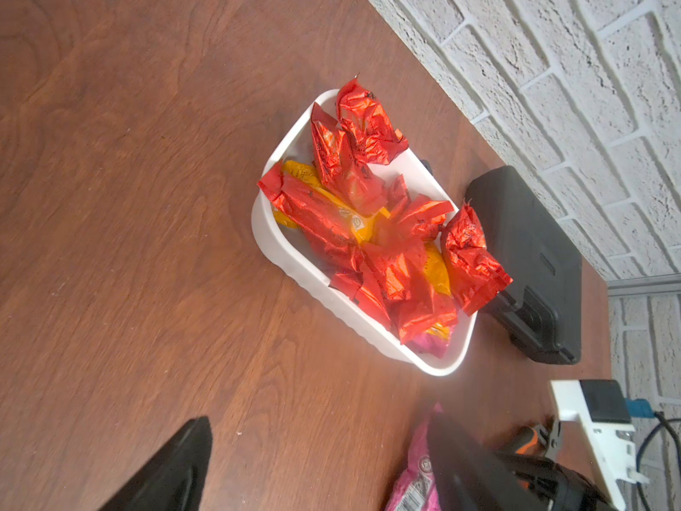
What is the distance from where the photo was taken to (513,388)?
43.2cm

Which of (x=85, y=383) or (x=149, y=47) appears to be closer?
(x=85, y=383)

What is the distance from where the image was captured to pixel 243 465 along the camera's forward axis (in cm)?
21.7

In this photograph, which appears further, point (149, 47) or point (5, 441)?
point (149, 47)

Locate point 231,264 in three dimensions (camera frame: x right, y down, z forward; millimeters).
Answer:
(-94, 8, 238)

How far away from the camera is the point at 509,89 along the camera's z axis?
48.0cm

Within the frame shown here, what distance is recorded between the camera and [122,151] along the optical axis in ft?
0.681

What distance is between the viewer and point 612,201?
1.925ft

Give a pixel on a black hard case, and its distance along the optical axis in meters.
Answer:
(529, 265), 0.392 meters

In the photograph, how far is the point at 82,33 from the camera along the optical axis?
208 millimetres

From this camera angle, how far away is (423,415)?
1.072 ft

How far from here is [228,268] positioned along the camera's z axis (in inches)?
9.30

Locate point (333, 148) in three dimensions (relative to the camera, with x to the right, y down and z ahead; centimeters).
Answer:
(-0.7, -8.3, 24.0)

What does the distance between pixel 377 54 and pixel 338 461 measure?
0.463m

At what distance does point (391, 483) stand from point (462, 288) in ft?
0.647

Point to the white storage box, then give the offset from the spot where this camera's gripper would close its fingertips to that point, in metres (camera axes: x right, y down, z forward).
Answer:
[295, 261], offset (-0.028, -0.048, 0.114)

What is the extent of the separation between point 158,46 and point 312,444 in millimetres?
351

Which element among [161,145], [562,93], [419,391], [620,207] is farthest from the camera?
[620,207]

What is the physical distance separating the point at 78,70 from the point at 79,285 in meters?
0.150
